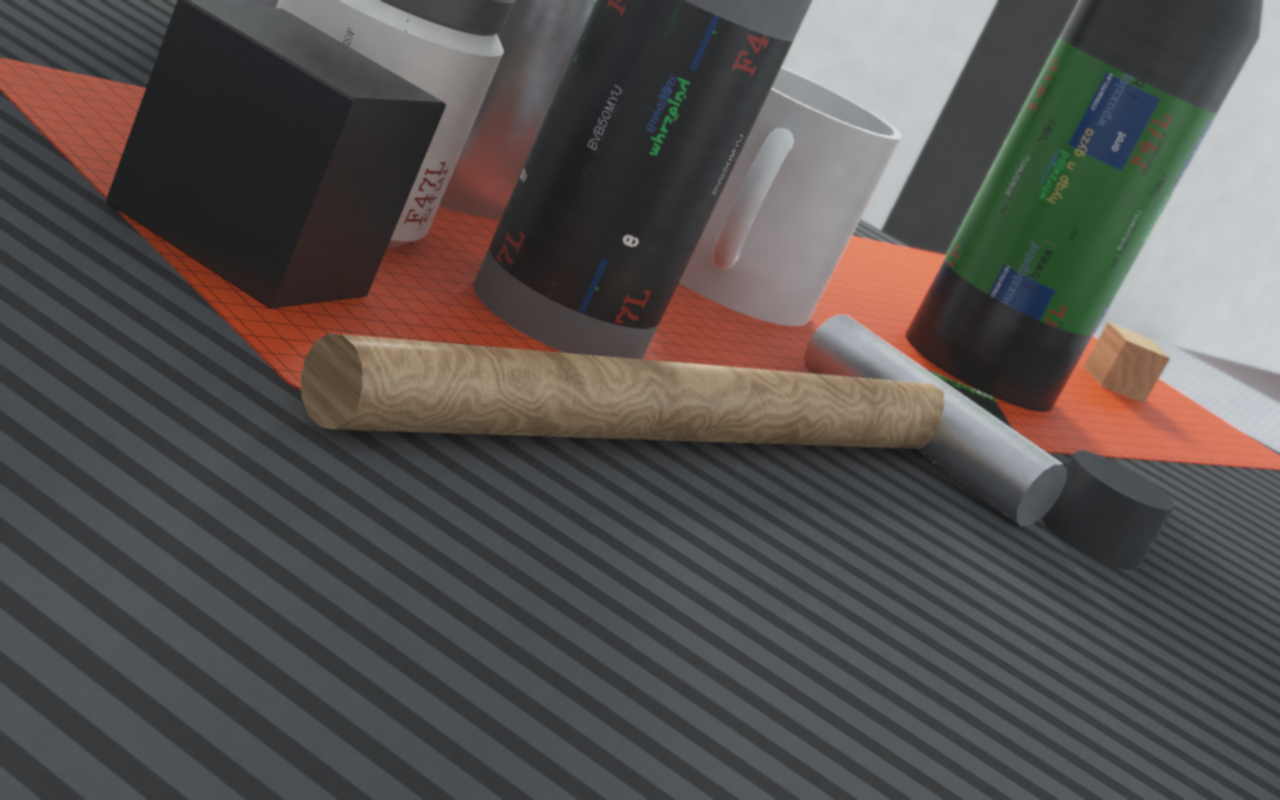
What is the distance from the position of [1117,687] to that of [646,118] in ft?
0.757

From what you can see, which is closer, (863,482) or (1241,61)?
(863,482)

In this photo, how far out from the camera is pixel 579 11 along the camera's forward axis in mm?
701

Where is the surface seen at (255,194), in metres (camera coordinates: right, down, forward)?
(-0.112, -0.060, 0.537)

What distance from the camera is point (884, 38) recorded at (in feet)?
13.251

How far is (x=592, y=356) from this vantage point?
545 millimetres

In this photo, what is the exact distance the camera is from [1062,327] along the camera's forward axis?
2.666 feet

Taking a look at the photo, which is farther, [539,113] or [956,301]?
[956,301]

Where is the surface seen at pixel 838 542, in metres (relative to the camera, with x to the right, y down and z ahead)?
(0.061, 0.044, 0.572)

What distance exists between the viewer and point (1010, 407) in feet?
2.685

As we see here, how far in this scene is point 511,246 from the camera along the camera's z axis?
62.2 centimetres

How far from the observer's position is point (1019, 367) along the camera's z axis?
81.7cm

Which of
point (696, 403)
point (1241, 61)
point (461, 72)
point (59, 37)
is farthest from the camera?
point (1241, 61)

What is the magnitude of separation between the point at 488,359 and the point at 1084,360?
1.805 ft

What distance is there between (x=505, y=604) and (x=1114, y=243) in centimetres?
45.0

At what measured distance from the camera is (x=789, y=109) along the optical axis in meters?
0.738

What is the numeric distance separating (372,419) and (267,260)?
0.283ft
